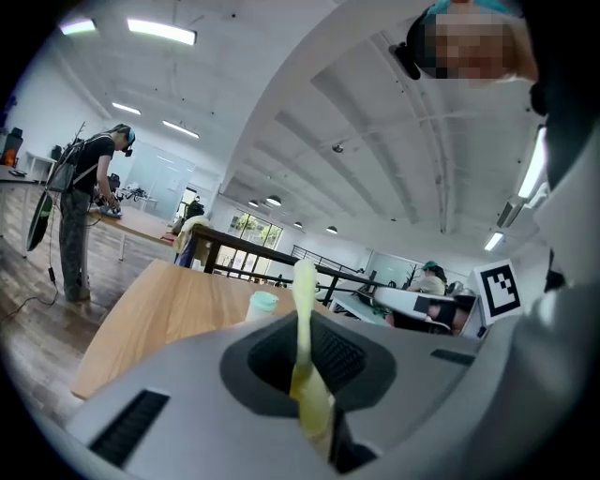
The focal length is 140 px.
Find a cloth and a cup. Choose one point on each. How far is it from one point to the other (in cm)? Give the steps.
Cloth: pixel (307, 319), depth ≈ 10.1 cm
Cup: pixel (262, 303), depth ≈ 40.4 cm
Gap in the image plane ≈ 17.1 cm
Depth gap = 40.4 − 10.1 = 30.3 cm
Distance = √(gap in the image plane² + depth gap²) = √(17.1² + 30.3²) = 34.8 cm
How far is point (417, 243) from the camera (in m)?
4.22
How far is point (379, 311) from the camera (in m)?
1.31
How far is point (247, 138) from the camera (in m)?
1.52
